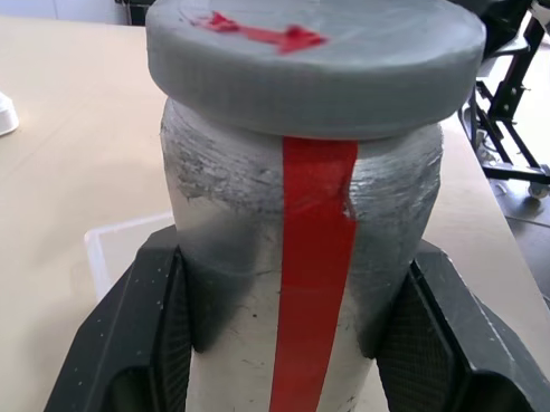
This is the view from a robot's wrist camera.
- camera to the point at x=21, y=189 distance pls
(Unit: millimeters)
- Roughly 321 mm.
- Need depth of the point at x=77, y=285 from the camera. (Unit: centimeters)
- Roughly 25.2 cm.
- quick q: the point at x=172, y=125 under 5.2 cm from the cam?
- No.
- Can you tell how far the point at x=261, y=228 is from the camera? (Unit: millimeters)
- Roughly 61 mm.
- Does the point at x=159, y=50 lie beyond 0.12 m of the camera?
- No.
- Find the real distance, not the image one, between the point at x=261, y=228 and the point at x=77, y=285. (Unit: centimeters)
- Roughly 22.7 cm.
